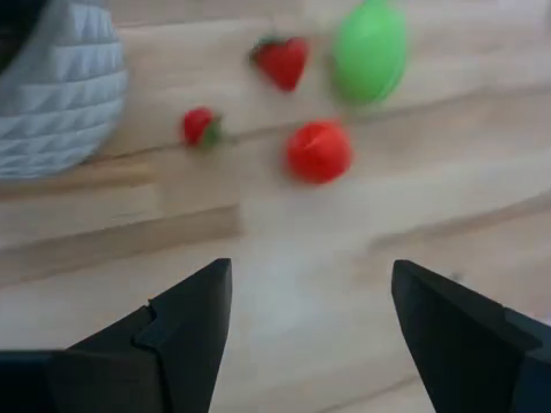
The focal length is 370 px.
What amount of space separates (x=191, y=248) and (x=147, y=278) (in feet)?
0.114

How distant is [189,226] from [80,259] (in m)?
0.073

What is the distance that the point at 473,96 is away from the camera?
0.308m

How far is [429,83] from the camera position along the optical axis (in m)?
0.300

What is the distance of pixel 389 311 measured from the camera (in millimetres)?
287

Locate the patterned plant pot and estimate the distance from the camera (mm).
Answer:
(14,104), 135 mm

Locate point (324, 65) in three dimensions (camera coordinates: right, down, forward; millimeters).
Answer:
(37, -106, 281)

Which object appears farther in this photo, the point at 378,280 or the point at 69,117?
the point at 378,280

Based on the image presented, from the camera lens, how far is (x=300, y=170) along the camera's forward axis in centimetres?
24.2

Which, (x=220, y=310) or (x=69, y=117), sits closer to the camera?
(x=220, y=310)

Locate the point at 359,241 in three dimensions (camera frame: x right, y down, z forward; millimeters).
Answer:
(64, 27, 283)

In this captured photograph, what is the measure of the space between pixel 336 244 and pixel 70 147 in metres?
0.185

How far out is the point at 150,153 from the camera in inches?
9.96

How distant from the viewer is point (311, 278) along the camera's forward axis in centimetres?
27.4

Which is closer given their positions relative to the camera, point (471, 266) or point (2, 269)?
point (2, 269)

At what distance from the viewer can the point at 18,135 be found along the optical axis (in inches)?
6.03

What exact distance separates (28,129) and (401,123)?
248 mm

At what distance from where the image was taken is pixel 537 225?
0.319 meters

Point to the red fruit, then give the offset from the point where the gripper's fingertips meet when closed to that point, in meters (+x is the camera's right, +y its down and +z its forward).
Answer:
[319,152], offset (0.017, -0.055, 0.127)
